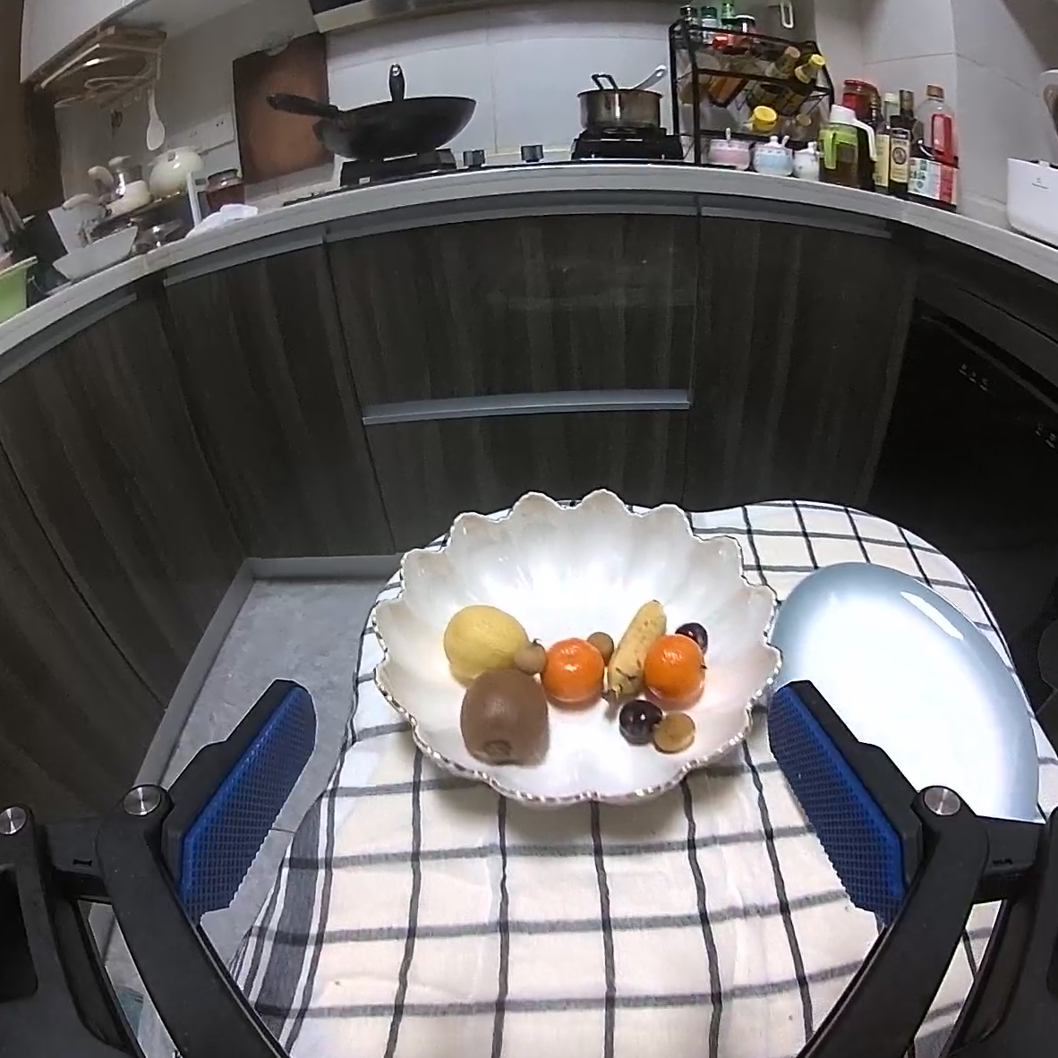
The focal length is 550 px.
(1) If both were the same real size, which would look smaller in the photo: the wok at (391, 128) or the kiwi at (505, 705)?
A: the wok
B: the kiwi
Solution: A
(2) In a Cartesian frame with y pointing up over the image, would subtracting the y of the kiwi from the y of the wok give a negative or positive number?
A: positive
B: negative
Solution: A
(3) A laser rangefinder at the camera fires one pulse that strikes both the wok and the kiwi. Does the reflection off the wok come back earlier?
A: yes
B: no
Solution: B
